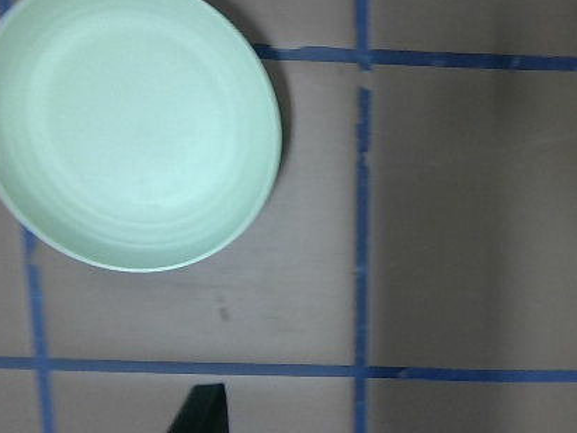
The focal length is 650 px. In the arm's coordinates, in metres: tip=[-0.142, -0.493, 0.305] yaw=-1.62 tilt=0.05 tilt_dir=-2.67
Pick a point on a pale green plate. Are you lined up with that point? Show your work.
Pale green plate: pixel (122, 106)
Where the gripper would land: (381, 178)
Gap right in the picture ≈ -0.178 m
Gap up in the picture ≈ 0.056 m
Picture right, in the arm's axes = (cos(yaw), sin(yaw)) = (cos(-1.62), sin(-1.62)) = (-0.049, -0.999)
Picture up, in the arm's axes = (-sin(yaw), cos(yaw)) = (0.999, -0.049)
Move = gap right × picture right + gap up × picture up = -0.178 × (-0.049, -0.999) + 0.056 × (0.999, -0.049) = (0.065, 0.175) m
Goal = tip + move = (-0.142, -0.493) + (0.065, 0.175) = (-0.077, -0.318) m
Length of the move = √(0.065² + 0.175²) = 0.187 m
Lined up (within 0.02 m)? 0.187 ≥ 0.02, so no
